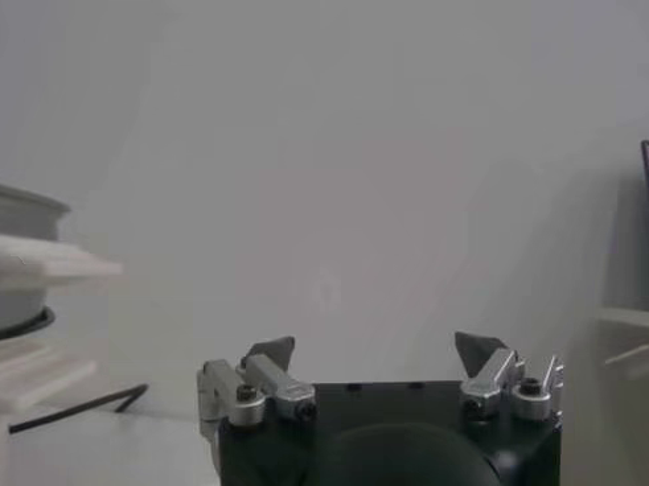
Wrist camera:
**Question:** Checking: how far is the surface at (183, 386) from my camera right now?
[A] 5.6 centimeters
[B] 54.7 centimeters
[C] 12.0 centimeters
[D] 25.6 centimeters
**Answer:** B

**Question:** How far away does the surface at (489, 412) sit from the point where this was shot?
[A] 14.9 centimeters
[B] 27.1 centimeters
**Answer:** A

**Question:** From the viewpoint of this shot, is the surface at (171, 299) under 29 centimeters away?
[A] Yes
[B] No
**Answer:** B

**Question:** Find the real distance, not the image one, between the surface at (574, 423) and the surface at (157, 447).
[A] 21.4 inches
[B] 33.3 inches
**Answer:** A

